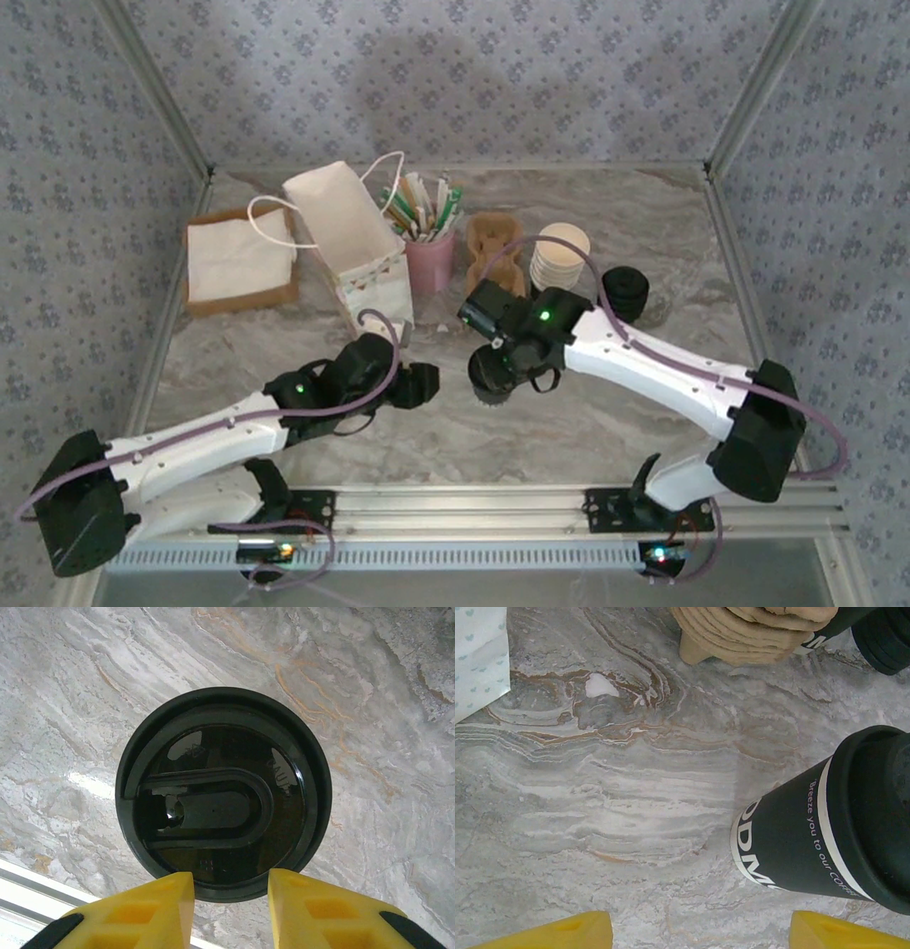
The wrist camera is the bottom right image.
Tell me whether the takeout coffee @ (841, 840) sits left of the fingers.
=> no
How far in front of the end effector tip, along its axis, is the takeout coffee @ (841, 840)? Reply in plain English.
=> Measured along the approach axis, the fingertips are short of the takeout coffee @ (841, 840) by 1.8 inches.
